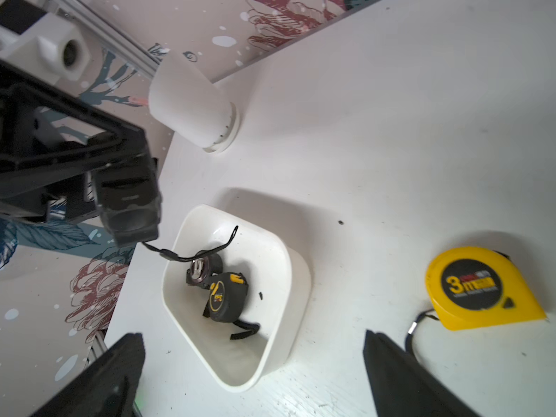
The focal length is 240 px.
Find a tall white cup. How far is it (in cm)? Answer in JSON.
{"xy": [191, 106], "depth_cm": 41.6}
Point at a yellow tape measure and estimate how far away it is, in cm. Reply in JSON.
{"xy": [477, 289], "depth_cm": 17.6}
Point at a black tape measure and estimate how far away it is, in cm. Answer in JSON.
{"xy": [128, 205], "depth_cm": 14.0}
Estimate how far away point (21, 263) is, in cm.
56.0
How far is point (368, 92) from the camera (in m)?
0.315
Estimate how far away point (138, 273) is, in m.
0.611
